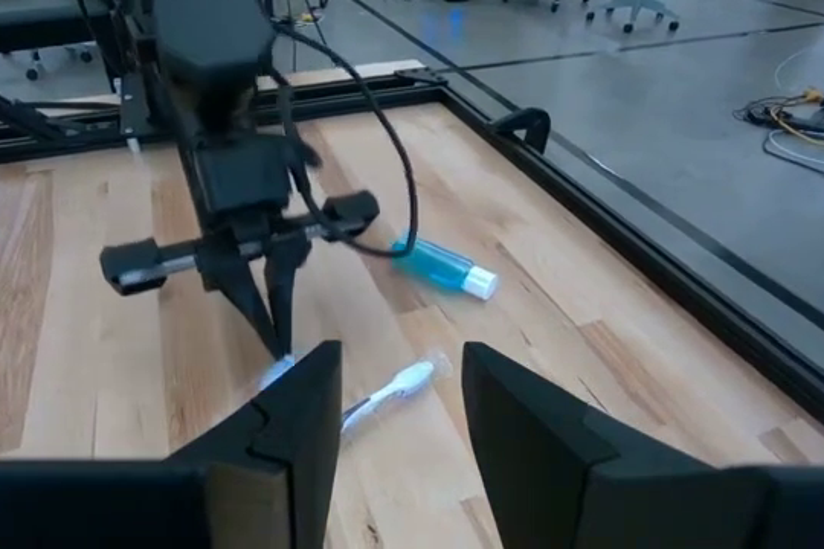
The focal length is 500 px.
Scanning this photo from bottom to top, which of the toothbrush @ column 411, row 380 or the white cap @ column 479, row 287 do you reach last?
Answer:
the white cap
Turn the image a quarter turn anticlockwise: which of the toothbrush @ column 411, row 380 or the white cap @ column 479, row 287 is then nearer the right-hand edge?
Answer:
the toothbrush
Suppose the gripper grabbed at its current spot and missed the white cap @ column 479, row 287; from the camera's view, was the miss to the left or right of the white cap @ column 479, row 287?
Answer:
left
